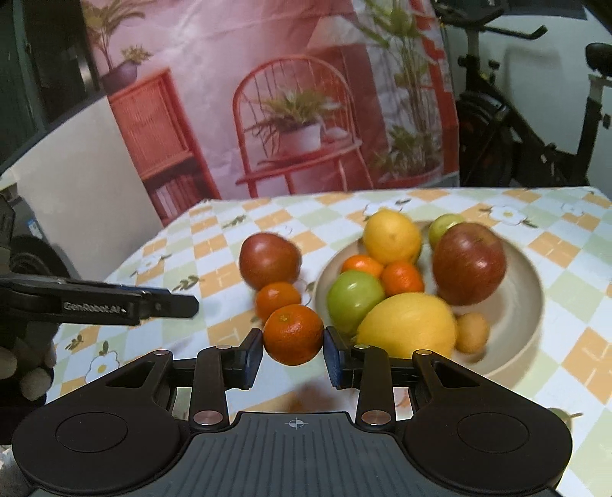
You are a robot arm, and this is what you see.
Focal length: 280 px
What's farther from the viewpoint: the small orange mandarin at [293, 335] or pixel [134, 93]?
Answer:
pixel [134, 93]
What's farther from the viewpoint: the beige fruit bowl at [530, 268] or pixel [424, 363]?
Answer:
the beige fruit bowl at [530, 268]
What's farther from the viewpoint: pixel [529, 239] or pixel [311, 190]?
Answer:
pixel [311, 190]
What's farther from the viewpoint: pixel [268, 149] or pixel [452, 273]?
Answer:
pixel [268, 149]
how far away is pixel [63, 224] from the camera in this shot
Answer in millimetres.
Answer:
roughly 974 mm
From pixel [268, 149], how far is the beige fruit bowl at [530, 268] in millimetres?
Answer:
roughly 822 mm
